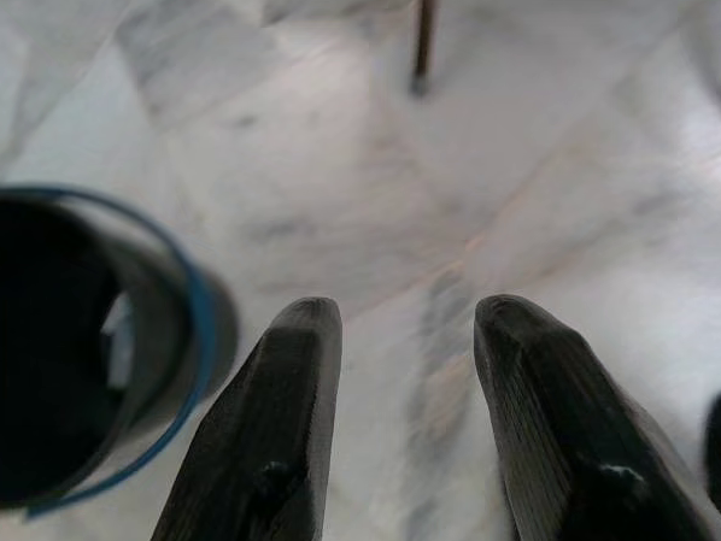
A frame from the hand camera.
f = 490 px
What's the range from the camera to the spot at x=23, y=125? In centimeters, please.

Approximately 84.5 centimeters

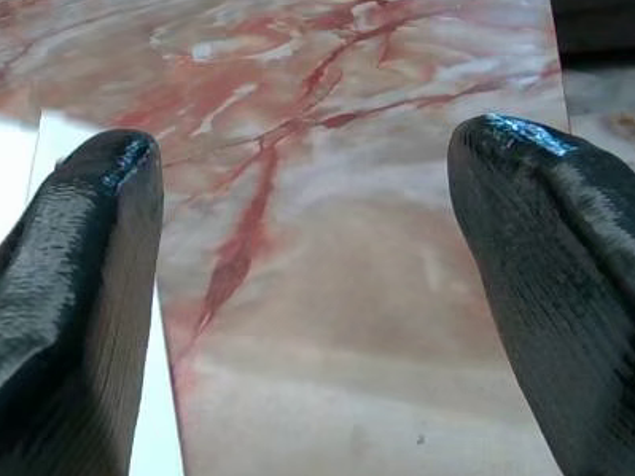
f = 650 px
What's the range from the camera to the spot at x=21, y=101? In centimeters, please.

Approximately 49.7 centimeters

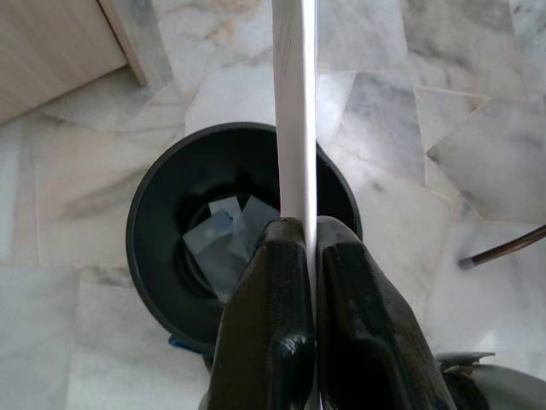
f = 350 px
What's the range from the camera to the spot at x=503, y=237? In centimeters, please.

Approximately 83.1 centimeters

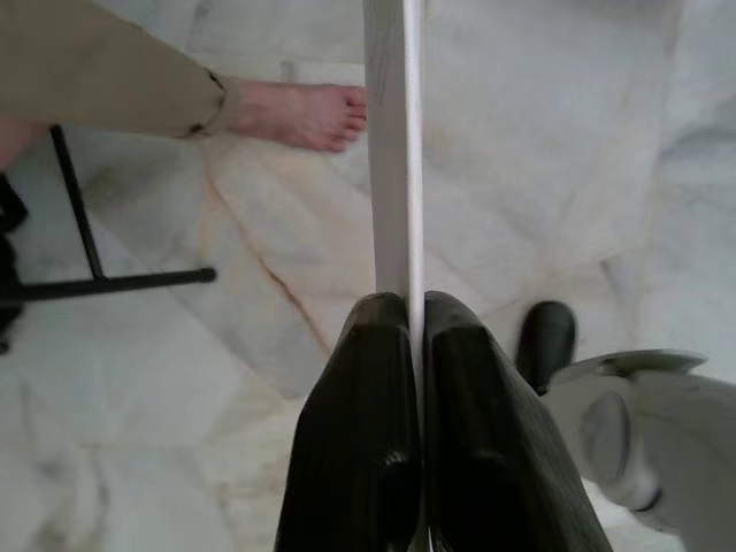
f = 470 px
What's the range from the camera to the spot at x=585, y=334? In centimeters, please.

Approximately 63.3 centimeters

